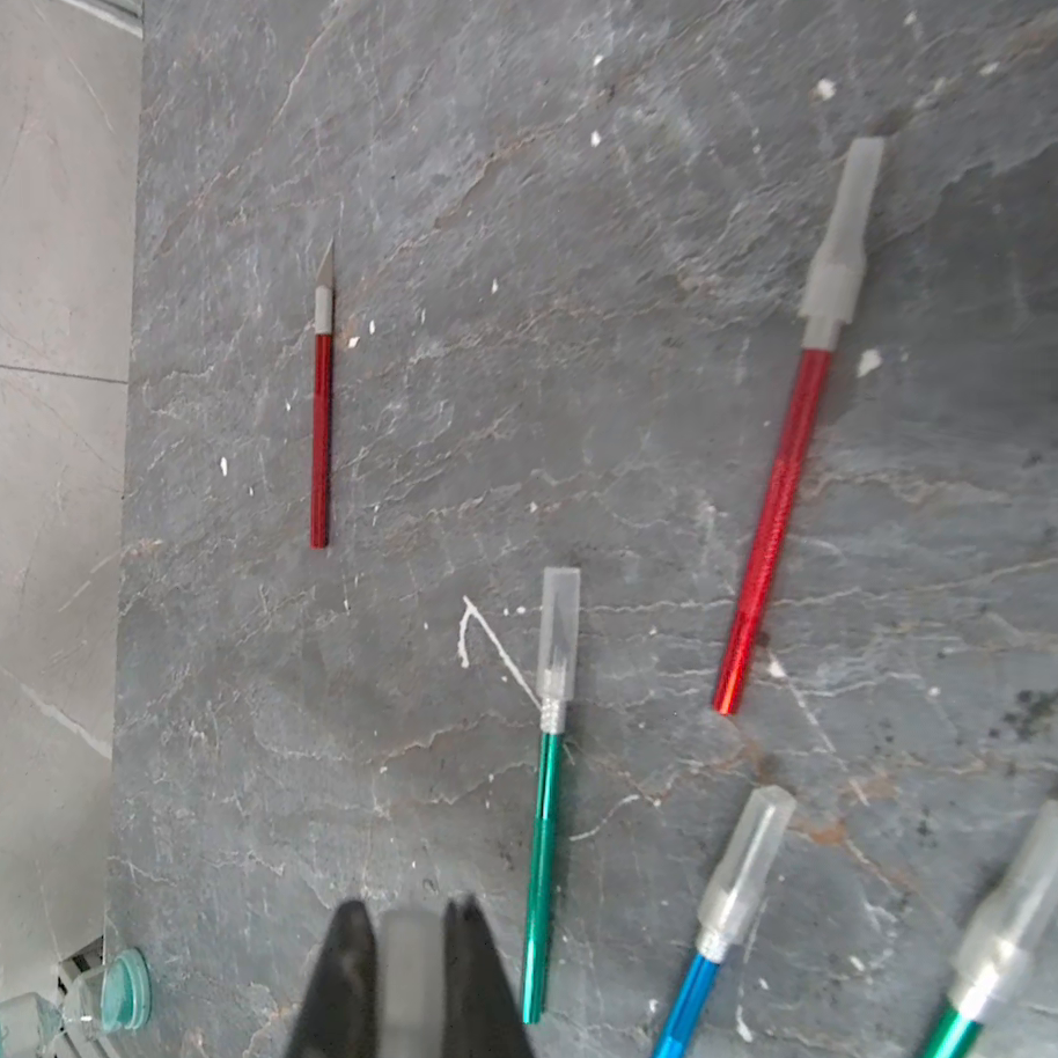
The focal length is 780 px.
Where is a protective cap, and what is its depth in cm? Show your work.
Location: (739, 882)
Endpoints: (710, 959), (774, 787)
Size in the image = sqrt((774 - 710)^2 + (959 - 787)^2) = 184 px
Physical size: about 5.0 cm
Depth = focal length * physical size / size in the image = 780 * 5.0 / 184 = 21.2 cm
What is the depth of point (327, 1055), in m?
0.07
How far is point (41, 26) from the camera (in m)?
0.58
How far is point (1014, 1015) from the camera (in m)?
0.17
